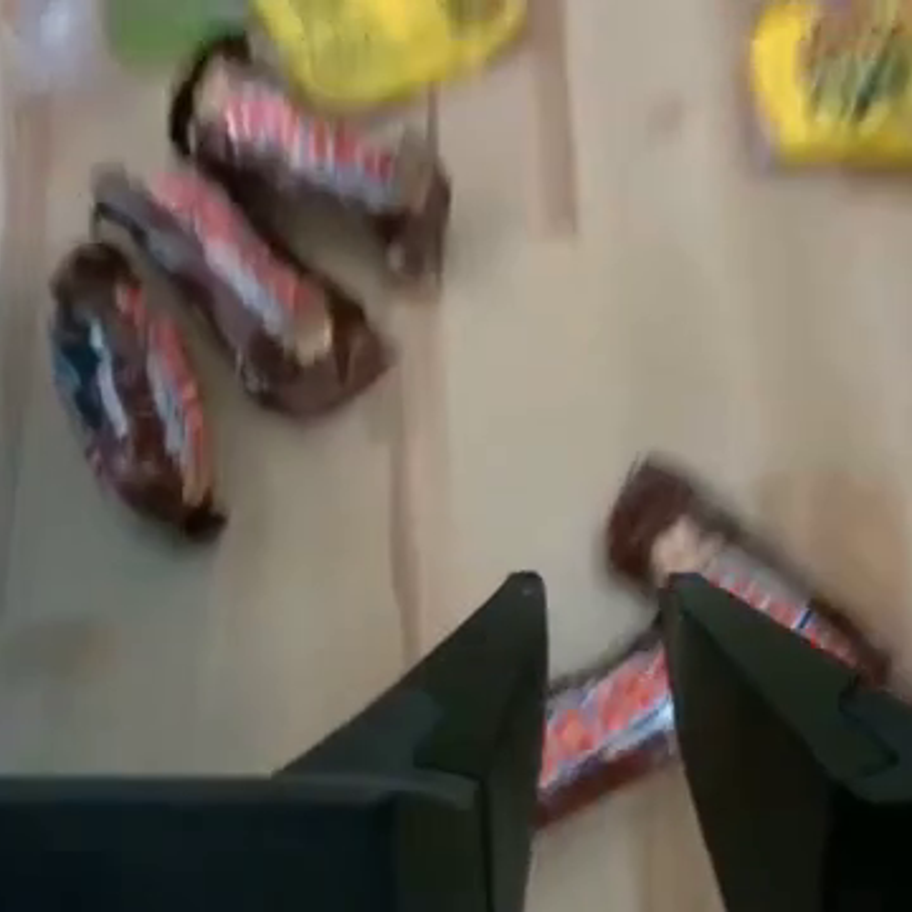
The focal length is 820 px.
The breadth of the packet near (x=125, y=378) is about 3.1 centimetres.
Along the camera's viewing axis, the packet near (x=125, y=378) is 20.6 centimetres out.
